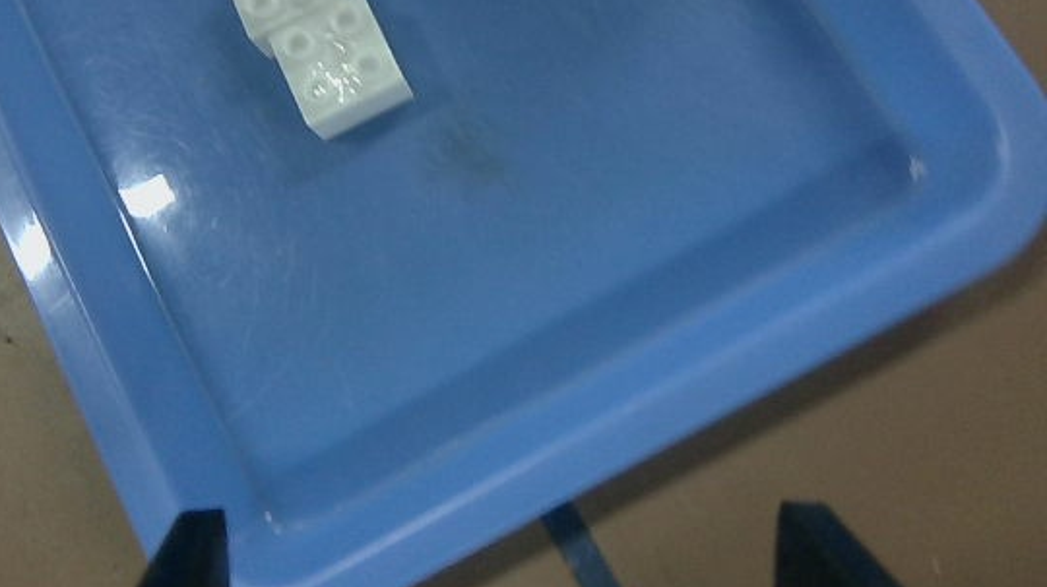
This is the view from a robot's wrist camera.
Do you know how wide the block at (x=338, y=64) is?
The block at (x=338, y=64): about 3.2 centimetres.
